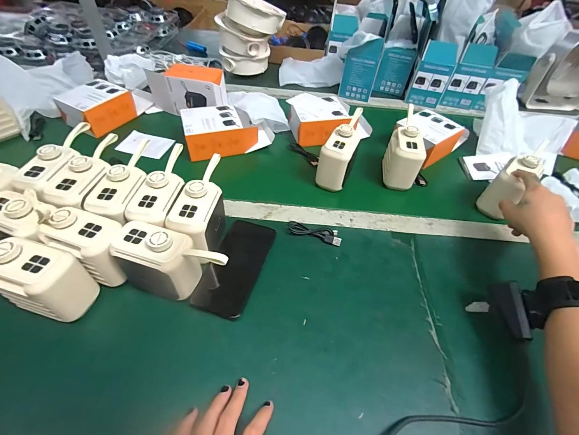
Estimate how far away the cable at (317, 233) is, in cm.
46.6
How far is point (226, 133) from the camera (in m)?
0.571
